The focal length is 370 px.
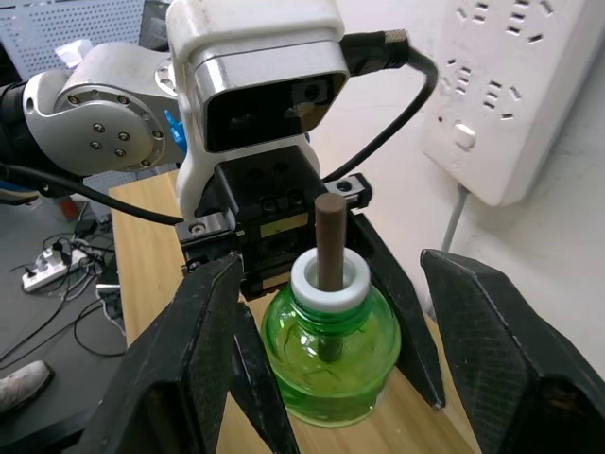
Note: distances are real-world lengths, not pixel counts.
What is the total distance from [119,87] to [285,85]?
0.13 m

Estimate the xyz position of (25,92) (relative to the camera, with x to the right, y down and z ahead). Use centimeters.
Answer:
(-14.5, -6.9, 18.5)

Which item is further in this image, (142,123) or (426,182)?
(426,182)

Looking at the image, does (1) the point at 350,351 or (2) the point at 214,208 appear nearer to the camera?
(1) the point at 350,351

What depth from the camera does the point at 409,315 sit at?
0.411 feet

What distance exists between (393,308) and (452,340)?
4.3 cm

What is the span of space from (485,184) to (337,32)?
0.550ft

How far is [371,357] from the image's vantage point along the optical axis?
0.373ft

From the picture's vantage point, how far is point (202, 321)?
0.227 feet

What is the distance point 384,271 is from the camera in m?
0.14

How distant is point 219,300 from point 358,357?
0.05 meters

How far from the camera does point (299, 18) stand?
9.6 centimetres

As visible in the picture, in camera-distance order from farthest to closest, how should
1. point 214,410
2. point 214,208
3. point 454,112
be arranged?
point 454,112 > point 214,208 > point 214,410

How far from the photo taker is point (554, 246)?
0.24 metres

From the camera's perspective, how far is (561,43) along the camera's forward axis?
0.16 m

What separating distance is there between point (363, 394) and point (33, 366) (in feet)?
4.01

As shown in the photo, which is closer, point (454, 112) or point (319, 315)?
point (319, 315)

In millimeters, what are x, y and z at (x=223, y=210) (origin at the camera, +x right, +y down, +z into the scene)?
(-33, -6, 145)

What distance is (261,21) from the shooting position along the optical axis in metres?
0.09

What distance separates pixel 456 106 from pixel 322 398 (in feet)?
0.66

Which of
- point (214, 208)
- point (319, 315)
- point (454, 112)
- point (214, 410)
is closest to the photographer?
point (214, 410)

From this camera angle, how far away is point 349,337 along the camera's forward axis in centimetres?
11.3

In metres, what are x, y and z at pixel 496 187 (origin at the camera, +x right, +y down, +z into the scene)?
(0.116, -0.023, 0.222)
